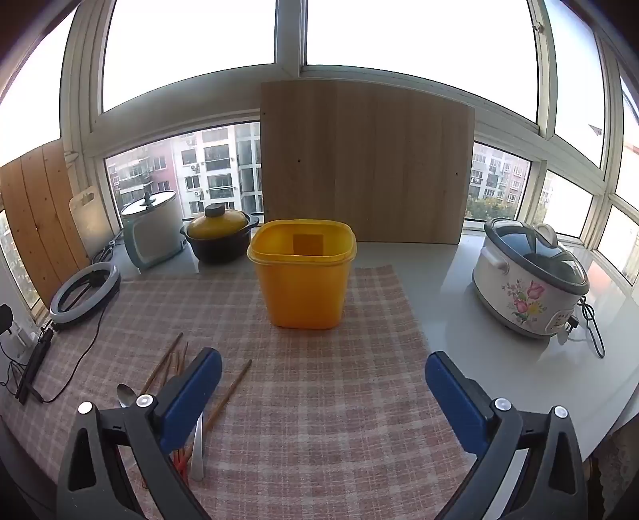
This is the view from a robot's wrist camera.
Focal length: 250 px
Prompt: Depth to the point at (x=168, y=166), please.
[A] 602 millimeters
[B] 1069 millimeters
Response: [A] 602 millimeters

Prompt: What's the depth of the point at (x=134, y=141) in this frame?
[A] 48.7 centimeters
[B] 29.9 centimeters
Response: [A] 48.7 centimeters

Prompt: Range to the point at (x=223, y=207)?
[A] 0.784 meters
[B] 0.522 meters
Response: [B] 0.522 meters

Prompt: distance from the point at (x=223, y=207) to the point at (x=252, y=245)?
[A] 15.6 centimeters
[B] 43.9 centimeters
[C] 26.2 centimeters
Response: [C] 26.2 centimeters

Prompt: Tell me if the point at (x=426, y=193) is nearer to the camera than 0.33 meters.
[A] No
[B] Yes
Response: [A] No

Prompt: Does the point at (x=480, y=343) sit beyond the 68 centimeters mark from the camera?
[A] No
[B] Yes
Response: [A] No

